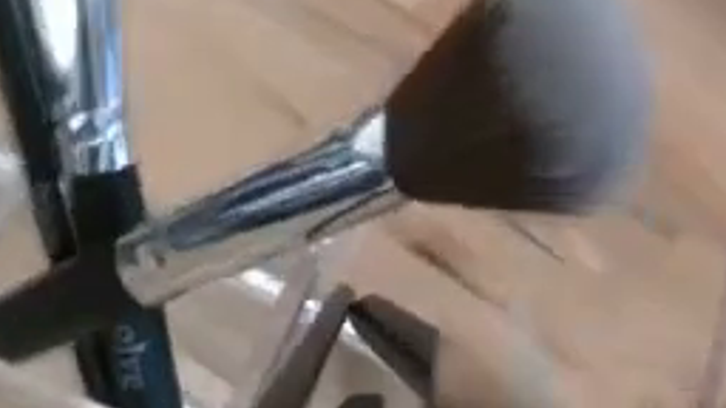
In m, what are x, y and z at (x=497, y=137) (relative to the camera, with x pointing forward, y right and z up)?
(0.092, 0.013, 0.006)

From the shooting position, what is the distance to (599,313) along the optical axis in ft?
0.678

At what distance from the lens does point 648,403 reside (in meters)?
0.198

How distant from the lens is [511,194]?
9.4 cm

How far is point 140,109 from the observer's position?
21.1 centimetres

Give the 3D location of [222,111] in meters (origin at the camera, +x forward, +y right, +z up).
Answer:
(0.214, -0.032, 0.021)

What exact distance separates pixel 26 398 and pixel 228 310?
0.139ft

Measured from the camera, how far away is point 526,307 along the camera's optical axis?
20.4cm

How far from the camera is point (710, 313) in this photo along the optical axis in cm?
21.2

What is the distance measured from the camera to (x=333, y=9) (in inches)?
9.22

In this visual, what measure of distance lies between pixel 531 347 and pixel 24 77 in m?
0.118

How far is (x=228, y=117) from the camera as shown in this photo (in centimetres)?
21.3

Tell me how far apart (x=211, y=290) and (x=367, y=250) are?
35mm

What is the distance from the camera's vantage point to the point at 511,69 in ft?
0.299

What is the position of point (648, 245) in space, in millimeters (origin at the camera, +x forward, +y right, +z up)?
(218, 67, -10)
